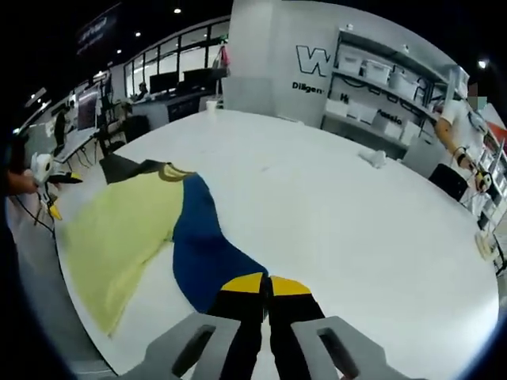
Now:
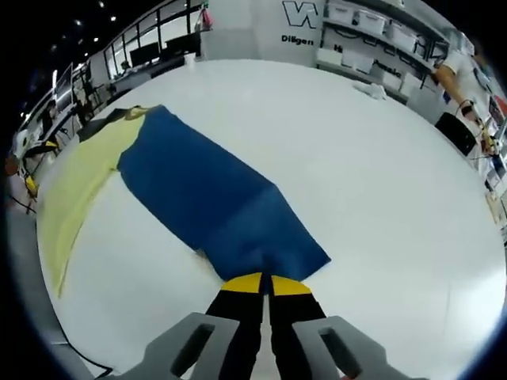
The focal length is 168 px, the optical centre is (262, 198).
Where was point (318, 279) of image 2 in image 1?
hidden
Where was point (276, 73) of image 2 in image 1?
[294, 143]
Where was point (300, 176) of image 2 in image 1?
[316, 265]
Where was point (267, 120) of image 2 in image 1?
[293, 213]
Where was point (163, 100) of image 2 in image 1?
[196, 164]
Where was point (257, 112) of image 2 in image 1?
[284, 202]
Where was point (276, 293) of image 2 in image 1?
on the gripper
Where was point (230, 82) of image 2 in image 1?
[256, 155]
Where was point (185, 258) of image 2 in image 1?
hidden
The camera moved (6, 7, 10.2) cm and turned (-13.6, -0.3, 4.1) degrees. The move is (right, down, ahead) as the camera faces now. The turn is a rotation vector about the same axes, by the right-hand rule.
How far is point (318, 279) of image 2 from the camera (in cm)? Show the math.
Match in image 1: hidden, so can't triangulate
Depth ≈ 12.1 cm
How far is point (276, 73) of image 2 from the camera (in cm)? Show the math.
Match in image 1: (294, 143)
Lens distortion: too large to triangulate
Depth ≈ 47.6 cm
